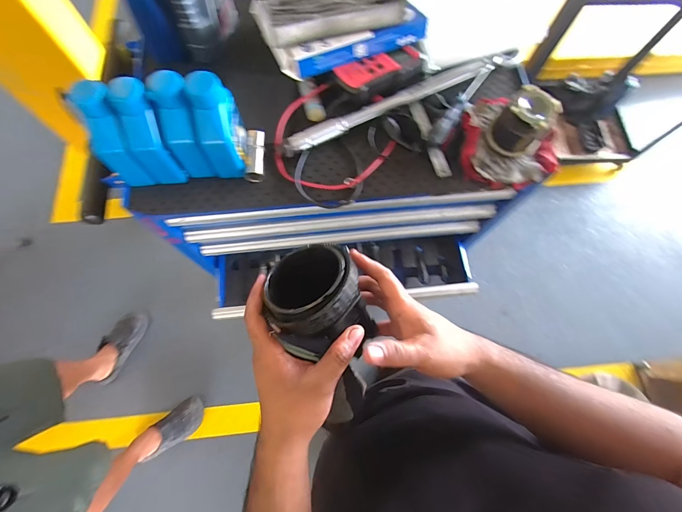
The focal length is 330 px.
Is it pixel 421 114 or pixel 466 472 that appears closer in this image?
pixel 466 472

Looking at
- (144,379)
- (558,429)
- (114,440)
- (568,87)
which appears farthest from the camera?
(568,87)

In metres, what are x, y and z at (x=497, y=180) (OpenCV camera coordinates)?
(0.248, -0.119, 0.520)

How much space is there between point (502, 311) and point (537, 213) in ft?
1.654

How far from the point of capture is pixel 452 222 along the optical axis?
69.5 centimetres

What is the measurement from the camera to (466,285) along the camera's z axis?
2.483ft

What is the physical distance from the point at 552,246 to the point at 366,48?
1412 millimetres

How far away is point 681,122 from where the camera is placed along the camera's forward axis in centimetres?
149.8

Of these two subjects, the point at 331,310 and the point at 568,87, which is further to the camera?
the point at 568,87

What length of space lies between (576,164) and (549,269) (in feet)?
2.078

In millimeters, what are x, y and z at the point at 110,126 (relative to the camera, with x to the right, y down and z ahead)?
(-297, -167, 425)

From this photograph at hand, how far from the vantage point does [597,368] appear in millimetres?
1458

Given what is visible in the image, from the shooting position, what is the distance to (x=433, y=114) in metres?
0.549

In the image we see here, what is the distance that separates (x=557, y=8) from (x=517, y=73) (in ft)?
2.056

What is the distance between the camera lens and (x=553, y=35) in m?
1.000

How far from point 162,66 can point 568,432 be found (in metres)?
0.797

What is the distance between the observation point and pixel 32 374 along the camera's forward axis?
814 millimetres

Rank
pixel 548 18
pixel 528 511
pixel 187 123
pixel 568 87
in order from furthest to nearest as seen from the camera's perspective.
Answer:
pixel 568 87
pixel 548 18
pixel 187 123
pixel 528 511

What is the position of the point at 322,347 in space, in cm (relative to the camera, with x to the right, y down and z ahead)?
(-1.8, 8.7, 31.0)

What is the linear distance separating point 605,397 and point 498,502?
0.173 m

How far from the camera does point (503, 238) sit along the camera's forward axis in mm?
1544

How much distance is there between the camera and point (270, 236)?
2.322 feet

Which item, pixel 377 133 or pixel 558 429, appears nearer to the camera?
pixel 558 429
